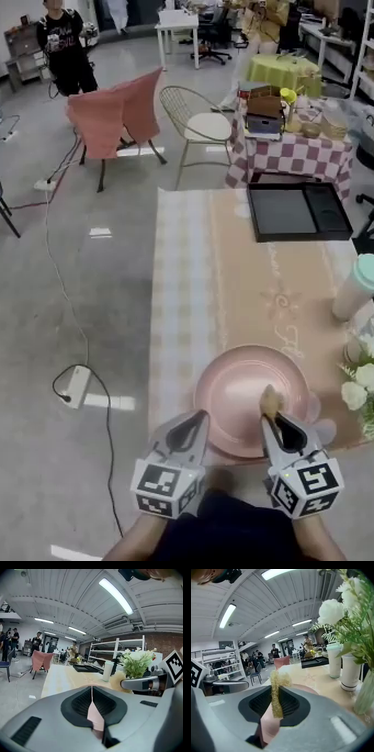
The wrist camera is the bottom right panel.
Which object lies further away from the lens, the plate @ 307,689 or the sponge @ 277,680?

the plate

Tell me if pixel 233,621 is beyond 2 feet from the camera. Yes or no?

yes

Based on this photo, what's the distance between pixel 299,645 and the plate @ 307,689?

About 17.8 feet apart.

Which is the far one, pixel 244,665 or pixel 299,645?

Pixel 299,645.

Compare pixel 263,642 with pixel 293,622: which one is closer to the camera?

Pixel 293,622 sits closer.

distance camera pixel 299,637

16.7 feet from the camera.

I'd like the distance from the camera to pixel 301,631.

Approximately 16.4 feet.

